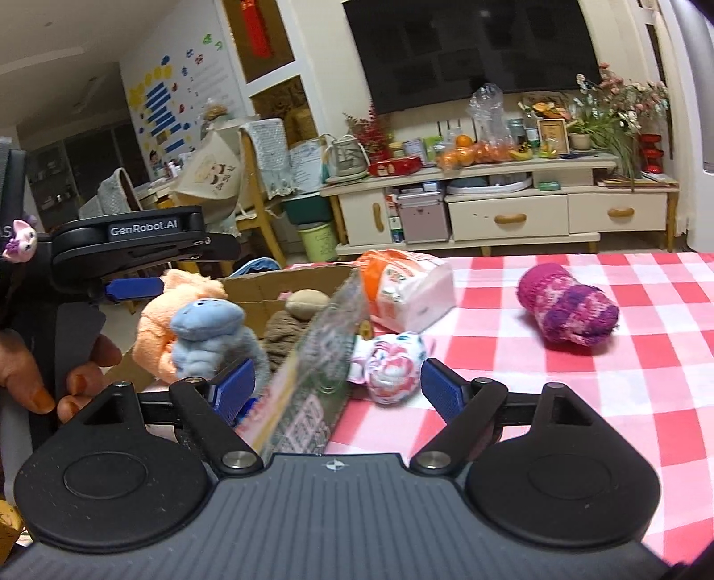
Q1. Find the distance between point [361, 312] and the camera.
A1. about 327 millimeters

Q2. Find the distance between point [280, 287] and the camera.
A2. about 390 millimeters

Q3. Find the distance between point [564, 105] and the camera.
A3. about 1103 millimeters

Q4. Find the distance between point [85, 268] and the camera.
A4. about 121 millimeters

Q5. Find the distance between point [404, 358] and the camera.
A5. about 274 millimeters

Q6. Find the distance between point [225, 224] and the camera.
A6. about 1705 millimeters

